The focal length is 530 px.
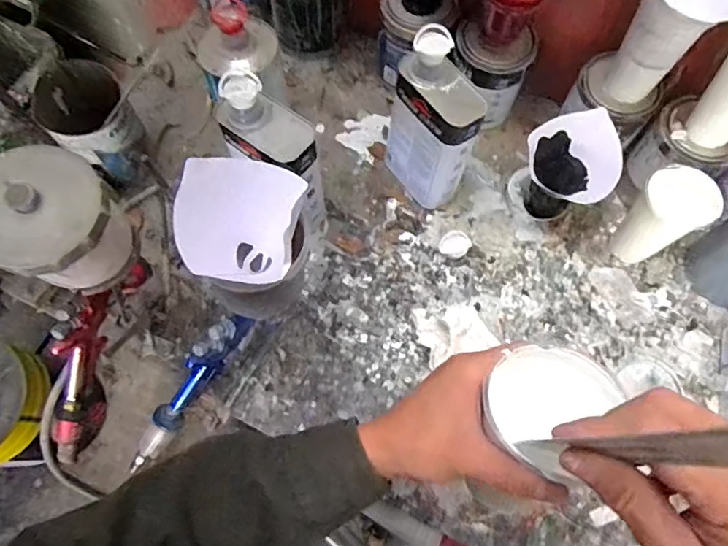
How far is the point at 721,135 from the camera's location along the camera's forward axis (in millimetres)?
612

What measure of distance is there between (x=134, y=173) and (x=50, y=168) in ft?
1.109

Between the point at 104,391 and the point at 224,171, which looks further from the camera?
the point at 104,391

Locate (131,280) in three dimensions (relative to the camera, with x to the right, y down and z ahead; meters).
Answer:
(-0.251, 0.008, 0.574)

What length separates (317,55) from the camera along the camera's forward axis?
2.801 ft

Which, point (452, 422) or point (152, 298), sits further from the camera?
point (152, 298)

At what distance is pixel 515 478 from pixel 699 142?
545mm

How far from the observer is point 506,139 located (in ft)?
2.578

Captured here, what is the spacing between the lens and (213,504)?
13.09 inches

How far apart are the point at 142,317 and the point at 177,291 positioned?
0.171 ft

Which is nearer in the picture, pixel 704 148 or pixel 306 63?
pixel 704 148

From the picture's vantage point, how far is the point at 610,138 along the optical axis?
63.8 centimetres

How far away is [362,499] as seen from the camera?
33.5 centimetres

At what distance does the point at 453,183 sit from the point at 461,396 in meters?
0.426

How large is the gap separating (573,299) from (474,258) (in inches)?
5.55

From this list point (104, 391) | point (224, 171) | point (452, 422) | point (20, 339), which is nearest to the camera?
point (452, 422)

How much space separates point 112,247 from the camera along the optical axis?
0.487m

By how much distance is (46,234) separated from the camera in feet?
1.273

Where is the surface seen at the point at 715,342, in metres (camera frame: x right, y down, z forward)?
(0.456, 0.091, 0.671)

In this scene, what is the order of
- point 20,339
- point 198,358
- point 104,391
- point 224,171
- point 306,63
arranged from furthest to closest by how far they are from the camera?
1. point 104,391
2. point 20,339
3. point 306,63
4. point 198,358
5. point 224,171

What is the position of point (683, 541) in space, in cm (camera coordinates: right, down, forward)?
(12.3, 10.3, 19.9)

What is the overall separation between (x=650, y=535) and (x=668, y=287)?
0.584 metres

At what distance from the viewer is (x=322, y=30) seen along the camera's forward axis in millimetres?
798
